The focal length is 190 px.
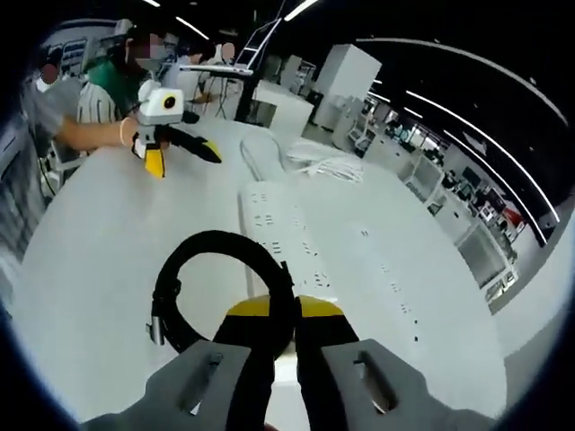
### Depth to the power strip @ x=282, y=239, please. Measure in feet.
0.8 feet

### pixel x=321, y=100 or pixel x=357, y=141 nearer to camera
pixel x=357, y=141

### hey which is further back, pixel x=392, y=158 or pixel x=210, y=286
pixel x=392, y=158

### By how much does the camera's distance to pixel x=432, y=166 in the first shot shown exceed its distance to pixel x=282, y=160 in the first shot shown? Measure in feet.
3.6 feet

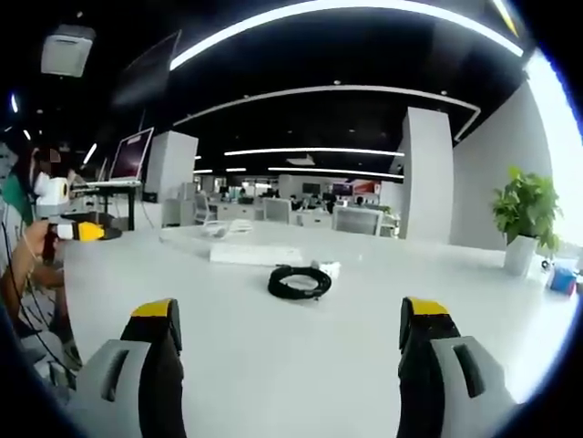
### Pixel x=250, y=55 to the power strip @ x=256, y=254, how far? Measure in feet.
8.9 feet

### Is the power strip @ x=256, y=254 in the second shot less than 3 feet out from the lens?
yes

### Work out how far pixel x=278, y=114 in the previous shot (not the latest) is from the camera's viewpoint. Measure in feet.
6.2 feet

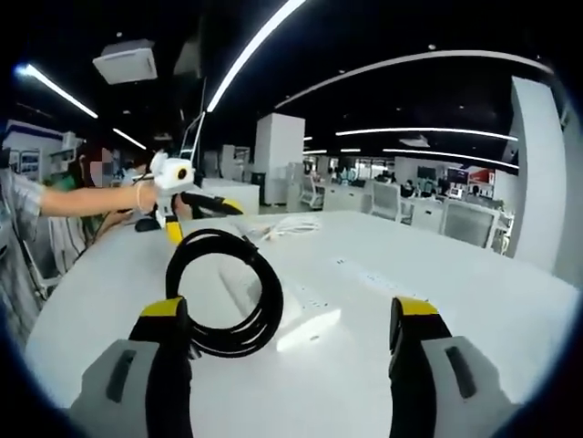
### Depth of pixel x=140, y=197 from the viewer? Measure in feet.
1.0 feet

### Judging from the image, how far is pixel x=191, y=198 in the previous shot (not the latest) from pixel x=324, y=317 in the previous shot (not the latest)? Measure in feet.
13.4 feet

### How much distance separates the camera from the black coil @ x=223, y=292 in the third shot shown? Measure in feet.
0.9 feet

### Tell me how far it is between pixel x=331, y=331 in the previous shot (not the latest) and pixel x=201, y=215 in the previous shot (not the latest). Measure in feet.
11.9 feet

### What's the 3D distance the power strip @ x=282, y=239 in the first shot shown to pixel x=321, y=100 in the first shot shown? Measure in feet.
15.1 feet

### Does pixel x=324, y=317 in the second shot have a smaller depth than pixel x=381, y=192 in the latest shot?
yes

